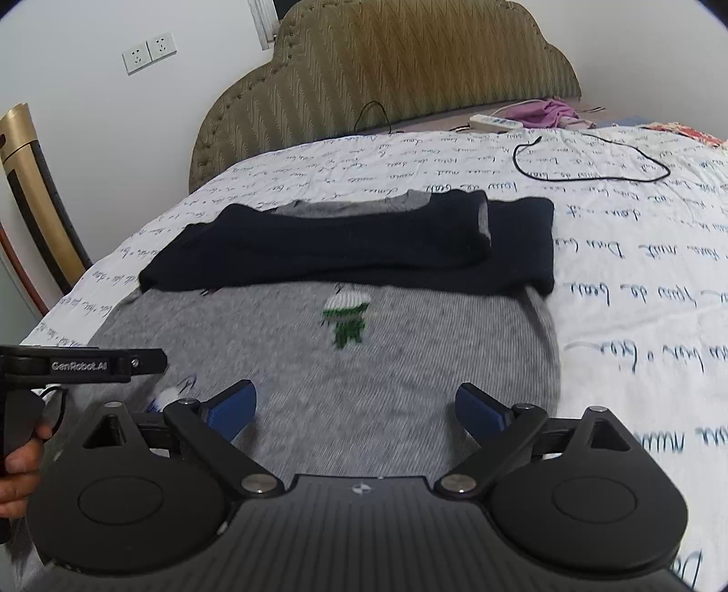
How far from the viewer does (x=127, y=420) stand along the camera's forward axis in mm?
69

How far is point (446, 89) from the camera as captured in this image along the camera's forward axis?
113.3cm

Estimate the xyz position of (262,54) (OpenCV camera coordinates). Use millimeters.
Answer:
(-320, -819, 854)

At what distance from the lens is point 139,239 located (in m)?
0.516

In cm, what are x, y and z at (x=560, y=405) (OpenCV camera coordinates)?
(10.5, 5.2, 15.0)

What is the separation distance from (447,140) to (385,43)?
2.332ft

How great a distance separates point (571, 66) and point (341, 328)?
7.449ft

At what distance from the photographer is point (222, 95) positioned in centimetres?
84.0

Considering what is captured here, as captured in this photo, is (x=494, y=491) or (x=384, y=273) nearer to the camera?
(x=494, y=491)

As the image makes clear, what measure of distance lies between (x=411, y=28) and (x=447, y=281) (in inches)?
48.92

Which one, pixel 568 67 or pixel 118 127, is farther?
pixel 568 67

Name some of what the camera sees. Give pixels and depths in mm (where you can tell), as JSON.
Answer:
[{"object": "white power strip", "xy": [495, 122], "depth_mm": 807}, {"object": "black cable", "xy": [590, 179]}, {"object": "grey chest", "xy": [347, 318], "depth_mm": 233}]

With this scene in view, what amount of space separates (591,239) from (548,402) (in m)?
0.187

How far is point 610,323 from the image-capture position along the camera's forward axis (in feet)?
0.587

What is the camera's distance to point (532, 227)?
25.4 centimetres

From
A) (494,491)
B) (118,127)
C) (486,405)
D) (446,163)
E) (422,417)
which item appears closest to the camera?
(494,491)

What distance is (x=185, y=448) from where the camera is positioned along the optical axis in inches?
2.78

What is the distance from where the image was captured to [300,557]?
0.039m
